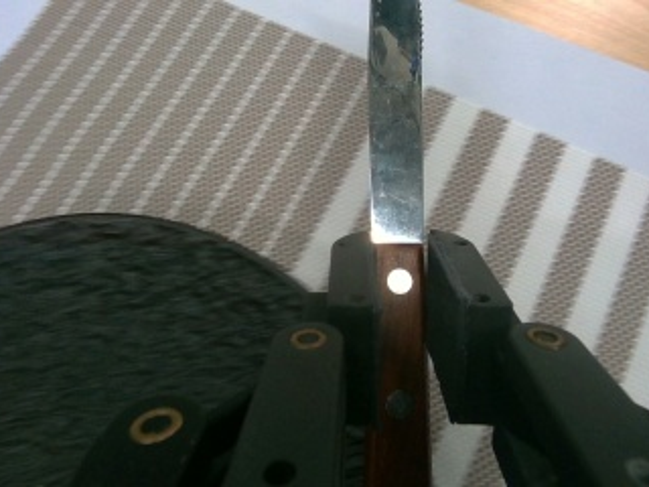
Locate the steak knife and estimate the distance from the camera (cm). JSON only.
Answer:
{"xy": [396, 132], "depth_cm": 9.6}

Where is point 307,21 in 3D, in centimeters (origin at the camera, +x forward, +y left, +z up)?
(18.4, 0.7, 9.2)

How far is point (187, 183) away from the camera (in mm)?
168

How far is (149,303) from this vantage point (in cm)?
14.1

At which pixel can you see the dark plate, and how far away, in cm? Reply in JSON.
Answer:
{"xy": [82, 325], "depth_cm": 14.2}

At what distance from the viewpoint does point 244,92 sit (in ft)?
0.58

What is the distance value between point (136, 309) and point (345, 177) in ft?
0.27

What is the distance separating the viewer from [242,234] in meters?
0.16

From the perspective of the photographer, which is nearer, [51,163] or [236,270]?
[236,270]

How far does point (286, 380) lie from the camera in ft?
0.20

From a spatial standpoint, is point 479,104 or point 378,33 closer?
point 378,33

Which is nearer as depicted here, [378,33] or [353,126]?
[378,33]

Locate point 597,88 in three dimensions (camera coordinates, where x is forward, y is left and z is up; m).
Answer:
(0.162, -0.106, 0.060)

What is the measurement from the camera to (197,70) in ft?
0.60

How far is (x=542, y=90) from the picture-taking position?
16.4cm

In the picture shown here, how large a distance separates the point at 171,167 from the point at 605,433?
0.16 meters

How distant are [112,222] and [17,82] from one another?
96 millimetres

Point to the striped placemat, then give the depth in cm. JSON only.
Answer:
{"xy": [579, 244], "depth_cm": 14.7}

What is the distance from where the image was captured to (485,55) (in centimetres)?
17.1

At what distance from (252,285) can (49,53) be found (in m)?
0.14
